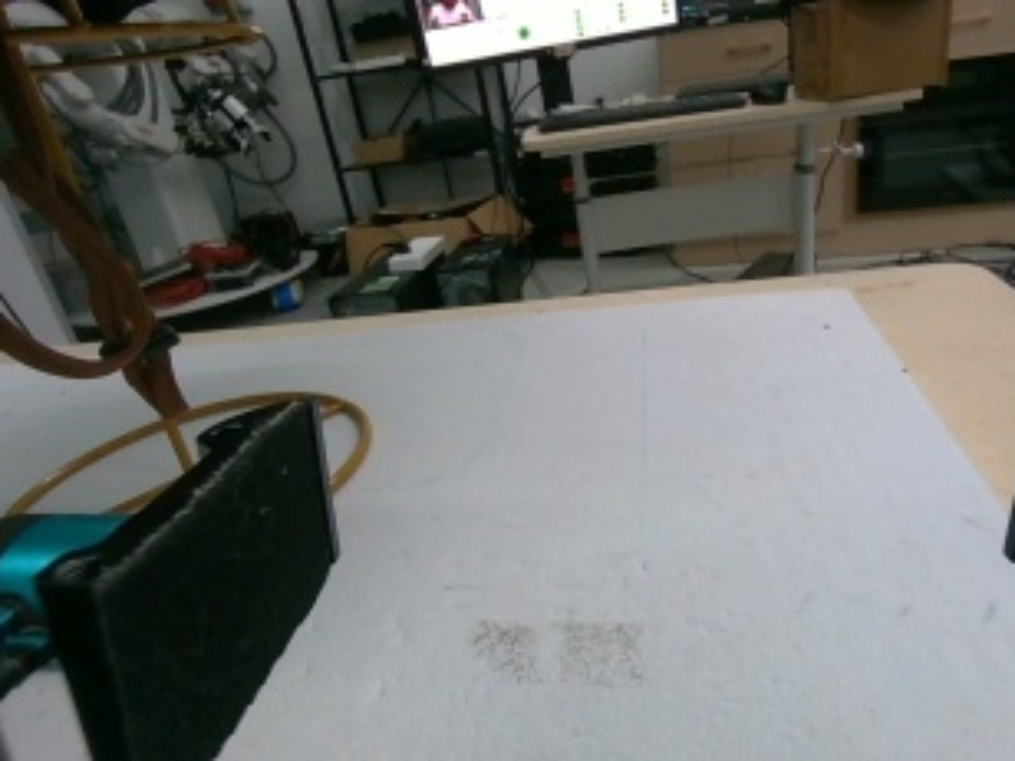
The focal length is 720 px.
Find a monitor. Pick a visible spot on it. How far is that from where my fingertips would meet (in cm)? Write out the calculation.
Where the fingertips would meet: pixel (648, 436), depth ≈ 11.2 cm
Monitor: pixel (479, 34), depth ≈ 169.6 cm
Ahead = object depth - fingertip depth = 169.6 - 11.2 = 158.4 cm
Right of the fingertips ≈ -27.6 cm
Down from the fingertips ≈ -86.3 cm
Total distance = √(ahead² + right² + down²) = √(158.4² + (-27.6)² + (-86.3)²) = 182.5 cm
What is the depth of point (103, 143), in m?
2.574
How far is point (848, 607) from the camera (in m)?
0.214
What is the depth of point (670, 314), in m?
0.457
